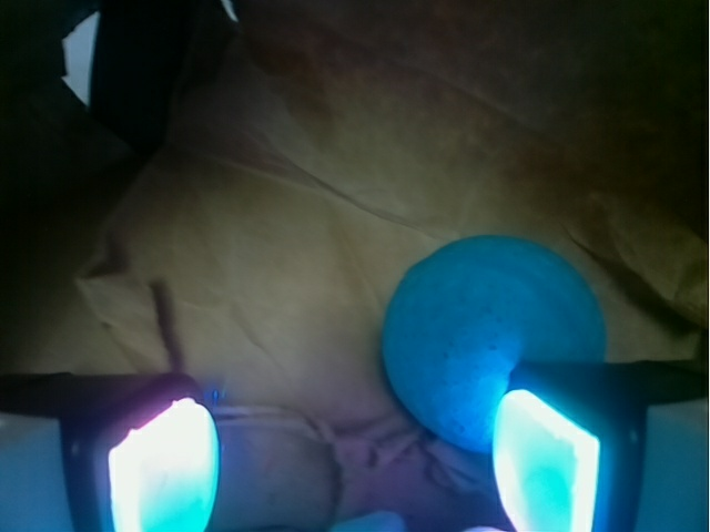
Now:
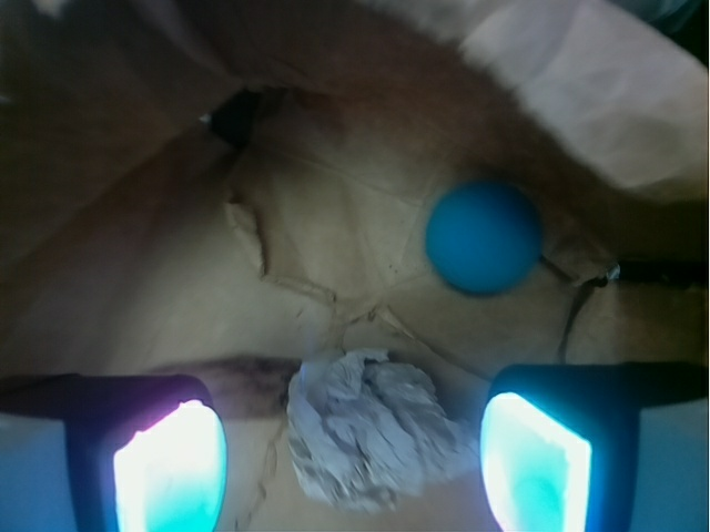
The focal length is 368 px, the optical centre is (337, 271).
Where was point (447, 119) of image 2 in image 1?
[509, 83]
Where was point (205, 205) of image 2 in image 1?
[71, 255]
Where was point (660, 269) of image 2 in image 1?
out of view
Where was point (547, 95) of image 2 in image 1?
moved
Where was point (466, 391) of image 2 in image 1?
out of view
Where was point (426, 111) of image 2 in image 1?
[473, 72]
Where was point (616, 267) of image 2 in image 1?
out of view
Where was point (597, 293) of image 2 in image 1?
out of view
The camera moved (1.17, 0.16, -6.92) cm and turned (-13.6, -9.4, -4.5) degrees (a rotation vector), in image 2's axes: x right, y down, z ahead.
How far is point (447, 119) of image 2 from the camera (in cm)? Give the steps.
Same point in image 1: (509, 83)
Lens distortion: too large to triangulate
Depth by eye ≈ 12.4 cm
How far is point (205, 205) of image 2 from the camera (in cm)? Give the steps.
Same point in image 1: (71, 255)
Lens distortion: too large to triangulate
Depth by eye ≈ 14.6 cm
